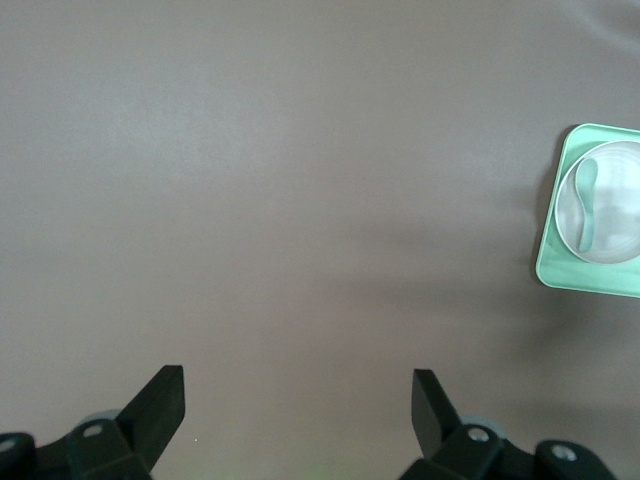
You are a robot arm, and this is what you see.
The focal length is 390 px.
Point column 337, row 136 has a depth from the camera of 59.7 cm.
The z-distance from the camera to the tray @ column 560, row 270 is 64.2 cm.
The plate @ column 620, row 235 sits 63.2 cm from the camera.
